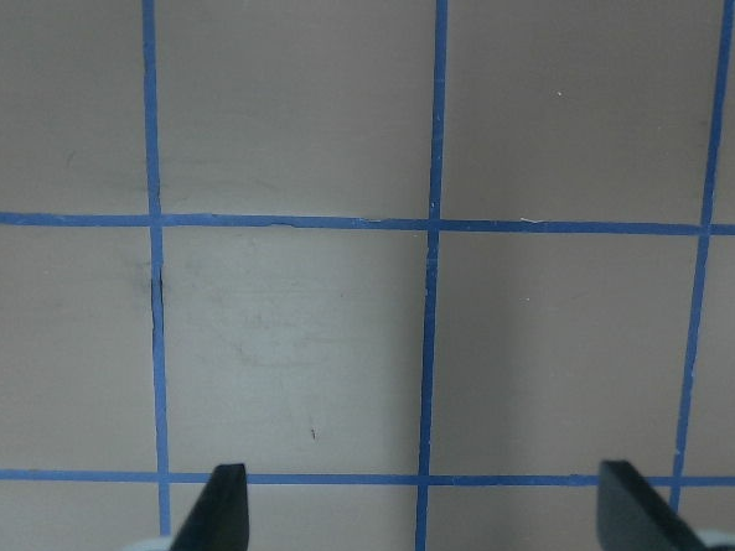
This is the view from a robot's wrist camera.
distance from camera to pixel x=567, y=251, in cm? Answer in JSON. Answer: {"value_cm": 50.3}
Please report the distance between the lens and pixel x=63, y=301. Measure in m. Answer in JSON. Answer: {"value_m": 0.506}
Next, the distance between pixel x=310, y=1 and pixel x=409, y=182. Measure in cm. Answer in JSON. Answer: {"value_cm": 16.9}
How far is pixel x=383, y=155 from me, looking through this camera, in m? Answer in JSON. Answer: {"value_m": 0.488}
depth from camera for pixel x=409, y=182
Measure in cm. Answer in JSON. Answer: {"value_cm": 49.2}
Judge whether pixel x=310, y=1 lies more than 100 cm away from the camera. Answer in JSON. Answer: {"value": false}
